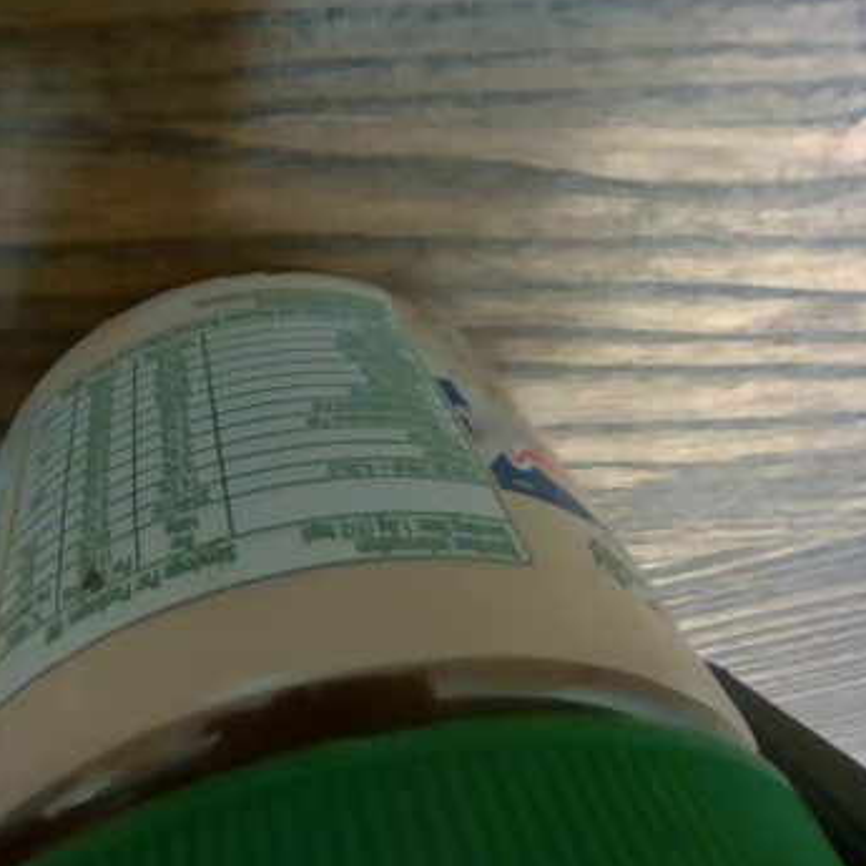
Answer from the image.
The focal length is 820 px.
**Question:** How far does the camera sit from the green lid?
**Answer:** 49 millimetres

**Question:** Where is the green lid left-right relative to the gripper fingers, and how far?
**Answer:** right 14 millimetres

